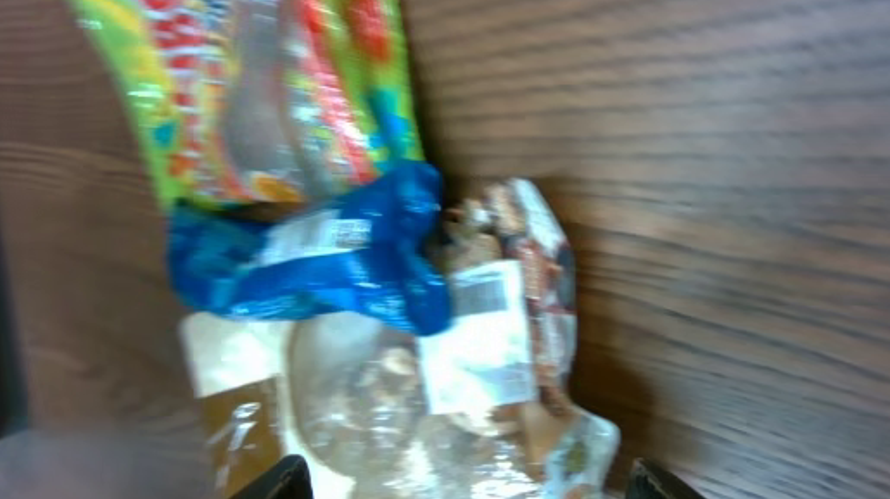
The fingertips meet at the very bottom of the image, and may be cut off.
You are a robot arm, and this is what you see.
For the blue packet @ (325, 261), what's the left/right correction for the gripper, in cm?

5.0 centimeters to the left

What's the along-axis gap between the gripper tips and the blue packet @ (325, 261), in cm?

11.1 centimeters

